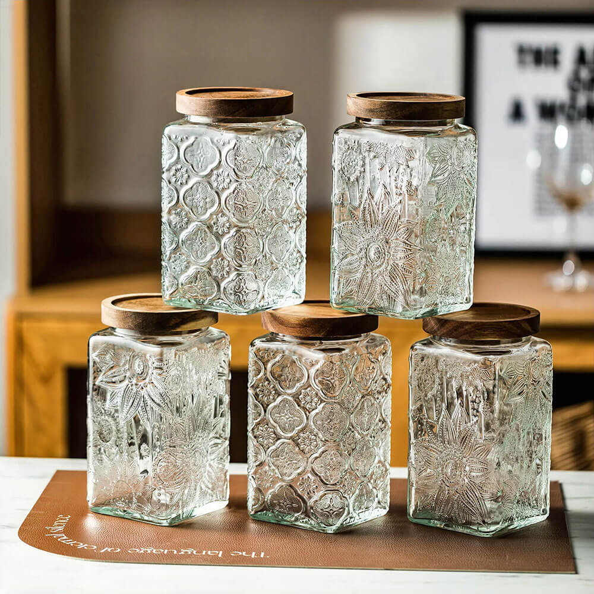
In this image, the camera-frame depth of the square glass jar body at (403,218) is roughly 118.7 cm.
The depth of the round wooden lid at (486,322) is 118.3 cm.
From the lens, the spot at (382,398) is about 122.2 cm away.
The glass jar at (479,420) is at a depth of 118.7 cm.
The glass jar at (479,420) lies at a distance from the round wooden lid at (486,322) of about 7.5 cm.
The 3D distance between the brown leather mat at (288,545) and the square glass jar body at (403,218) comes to 26.3 cm.
